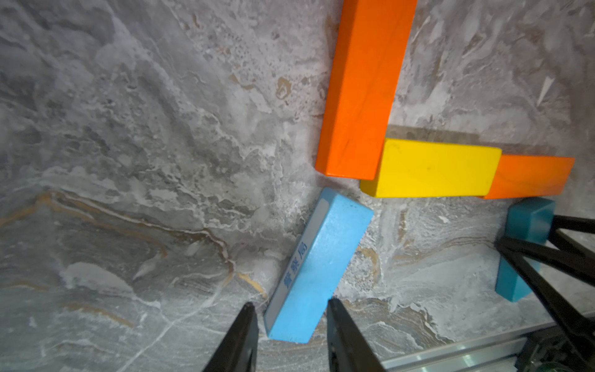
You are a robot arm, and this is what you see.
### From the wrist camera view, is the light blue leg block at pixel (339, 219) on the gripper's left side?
No.

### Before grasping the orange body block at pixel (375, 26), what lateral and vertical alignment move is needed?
3.5 centimetres to the right and 10.6 centimetres up.

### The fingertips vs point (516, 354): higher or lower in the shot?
Higher.

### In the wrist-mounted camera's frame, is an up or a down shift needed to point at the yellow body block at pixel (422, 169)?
Up.

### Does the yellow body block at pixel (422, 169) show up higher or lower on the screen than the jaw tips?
Higher.

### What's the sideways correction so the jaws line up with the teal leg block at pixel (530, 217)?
18.8 centimetres to the right.

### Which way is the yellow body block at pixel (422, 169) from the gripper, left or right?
Right.

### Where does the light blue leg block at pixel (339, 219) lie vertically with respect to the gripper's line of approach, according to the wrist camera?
2.6 centimetres up.

